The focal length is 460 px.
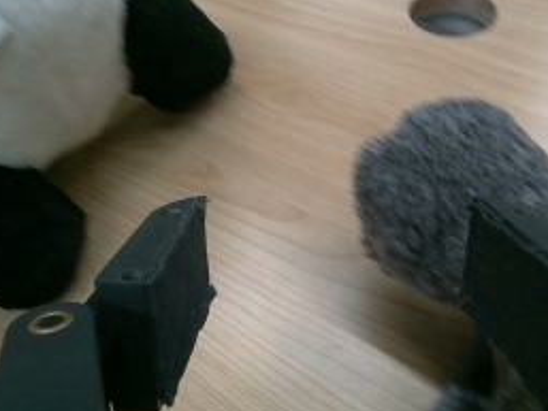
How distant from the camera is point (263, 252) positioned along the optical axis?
190 mm

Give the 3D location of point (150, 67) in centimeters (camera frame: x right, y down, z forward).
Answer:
(-5.3, -6.0, 20.3)

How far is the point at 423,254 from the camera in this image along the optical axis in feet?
0.39

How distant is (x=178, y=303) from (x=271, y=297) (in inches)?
3.91

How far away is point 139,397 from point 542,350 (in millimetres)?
65

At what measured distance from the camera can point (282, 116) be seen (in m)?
0.23

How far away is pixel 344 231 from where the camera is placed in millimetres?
189

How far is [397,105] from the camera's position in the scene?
0.736 ft

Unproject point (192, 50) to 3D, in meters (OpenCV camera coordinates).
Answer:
(-0.036, -0.070, 0.211)

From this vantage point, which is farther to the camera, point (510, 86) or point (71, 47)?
point (510, 86)

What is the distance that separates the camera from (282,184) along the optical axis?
0.21 meters

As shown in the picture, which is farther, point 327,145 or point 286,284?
point 327,145

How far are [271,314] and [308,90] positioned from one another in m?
0.12

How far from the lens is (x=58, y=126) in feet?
0.59

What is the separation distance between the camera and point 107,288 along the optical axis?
0.07 m

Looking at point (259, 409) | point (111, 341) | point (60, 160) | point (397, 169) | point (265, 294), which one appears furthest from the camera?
point (60, 160)

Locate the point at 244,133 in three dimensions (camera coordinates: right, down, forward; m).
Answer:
(-0.014, -0.036, 0.228)

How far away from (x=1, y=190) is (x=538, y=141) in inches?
8.64

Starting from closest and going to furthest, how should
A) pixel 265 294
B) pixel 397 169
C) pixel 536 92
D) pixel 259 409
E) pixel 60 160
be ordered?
1. pixel 397 169
2. pixel 259 409
3. pixel 265 294
4. pixel 536 92
5. pixel 60 160

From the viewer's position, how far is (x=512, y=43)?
0.24 meters

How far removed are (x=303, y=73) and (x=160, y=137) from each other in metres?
0.08

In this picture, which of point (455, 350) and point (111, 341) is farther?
point (455, 350)

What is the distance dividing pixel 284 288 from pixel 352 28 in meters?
0.16
